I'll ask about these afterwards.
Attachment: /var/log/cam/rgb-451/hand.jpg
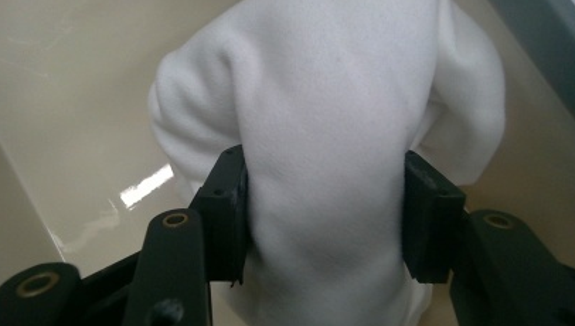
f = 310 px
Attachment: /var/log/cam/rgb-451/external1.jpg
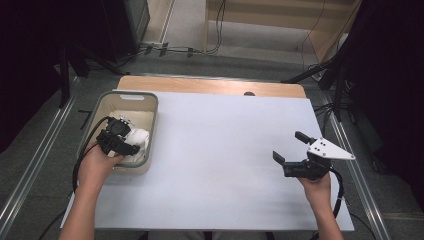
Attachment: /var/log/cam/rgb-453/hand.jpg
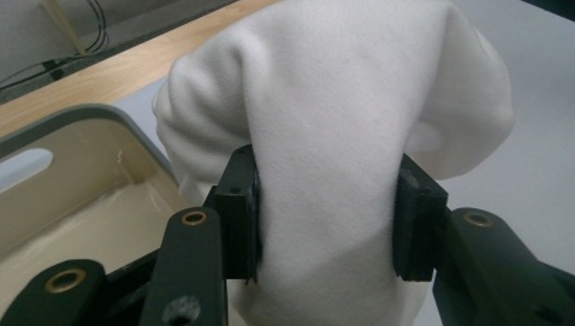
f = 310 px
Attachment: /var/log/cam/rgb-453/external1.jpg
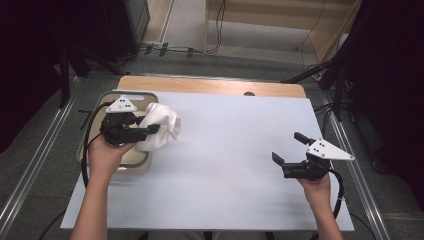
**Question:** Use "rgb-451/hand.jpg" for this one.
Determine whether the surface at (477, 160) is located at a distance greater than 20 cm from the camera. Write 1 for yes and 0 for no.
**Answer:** 0

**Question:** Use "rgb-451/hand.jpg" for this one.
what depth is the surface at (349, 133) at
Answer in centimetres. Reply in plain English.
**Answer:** Relative to the camera, the surface at (349, 133) sits at a depth of 8.1 cm.

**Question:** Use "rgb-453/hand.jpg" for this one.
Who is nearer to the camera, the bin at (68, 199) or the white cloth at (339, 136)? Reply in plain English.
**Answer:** Looking at the bin at (68, 199) and the white cloth at (339, 136), the camera sits closer to the white cloth.

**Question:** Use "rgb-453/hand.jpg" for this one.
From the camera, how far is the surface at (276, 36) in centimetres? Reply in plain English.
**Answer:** The surface at (276, 36) sits 8.6 cm from the camera.

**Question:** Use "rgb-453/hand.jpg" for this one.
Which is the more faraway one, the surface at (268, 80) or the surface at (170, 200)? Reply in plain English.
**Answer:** Between the surface at (268, 80) and the surface at (170, 200), the more distant from the lens is the surface at (170, 200).

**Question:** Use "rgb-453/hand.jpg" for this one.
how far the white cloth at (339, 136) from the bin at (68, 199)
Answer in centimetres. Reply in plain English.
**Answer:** The direct distance between the white cloth at (339, 136) and the bin at (68, 199) works out to 26.4 cm.

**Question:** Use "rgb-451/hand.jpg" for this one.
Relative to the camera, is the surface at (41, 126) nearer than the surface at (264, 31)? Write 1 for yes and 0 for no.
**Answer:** 0

